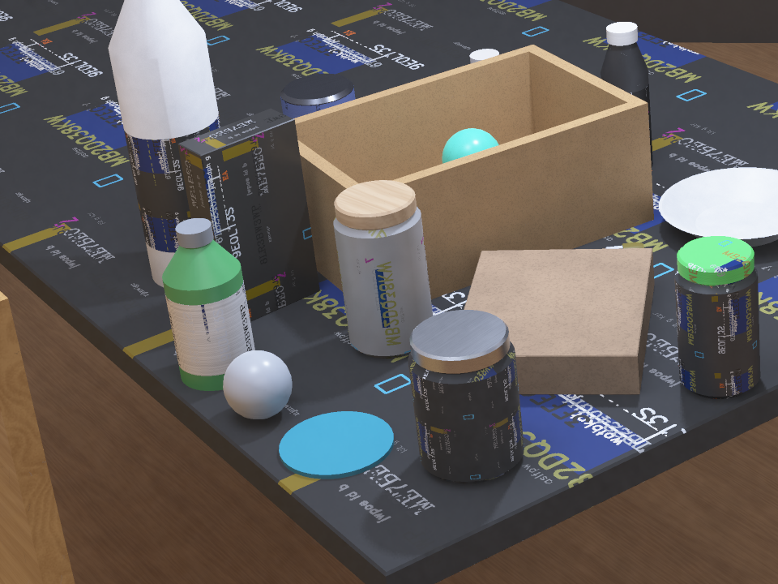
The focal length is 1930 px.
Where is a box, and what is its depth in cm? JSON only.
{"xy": [255, 205], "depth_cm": 170.4}
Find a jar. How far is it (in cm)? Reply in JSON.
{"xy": [465, 396], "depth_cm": 143.3}
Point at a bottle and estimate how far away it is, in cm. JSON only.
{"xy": [206, 307], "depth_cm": 160.5}
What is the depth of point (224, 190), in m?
1.678
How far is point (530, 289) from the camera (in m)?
1.661
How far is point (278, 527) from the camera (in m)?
2.665
